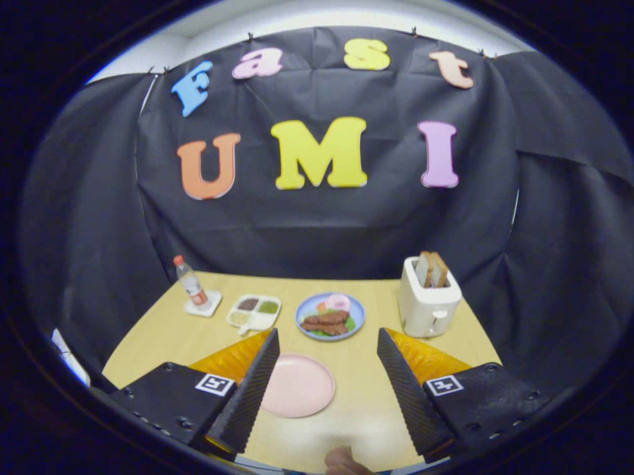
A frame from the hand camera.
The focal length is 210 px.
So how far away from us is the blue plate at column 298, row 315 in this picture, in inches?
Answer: 22.9in
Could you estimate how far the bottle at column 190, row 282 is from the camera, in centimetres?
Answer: 56.2cm
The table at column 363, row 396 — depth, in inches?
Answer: 12.7in
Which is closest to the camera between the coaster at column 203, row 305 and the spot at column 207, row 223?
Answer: the coaster at column 203, row 305
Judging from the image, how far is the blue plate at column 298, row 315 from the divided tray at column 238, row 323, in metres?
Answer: 0.188m
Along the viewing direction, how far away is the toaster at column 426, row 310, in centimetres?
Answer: 41.8cm
